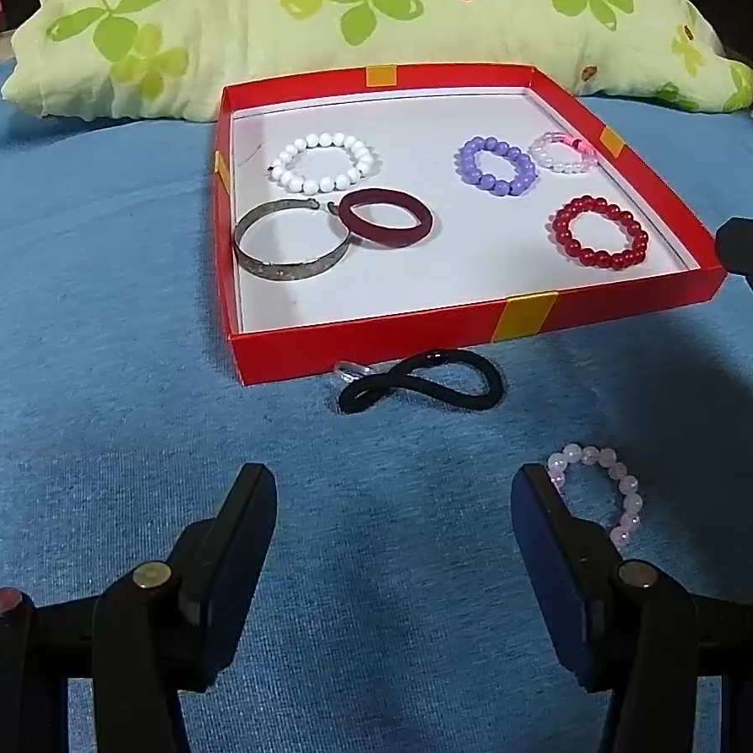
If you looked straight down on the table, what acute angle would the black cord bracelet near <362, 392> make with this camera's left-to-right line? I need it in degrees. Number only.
2
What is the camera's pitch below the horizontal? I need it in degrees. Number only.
54
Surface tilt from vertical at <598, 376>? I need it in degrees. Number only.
90
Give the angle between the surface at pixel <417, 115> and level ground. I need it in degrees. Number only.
1
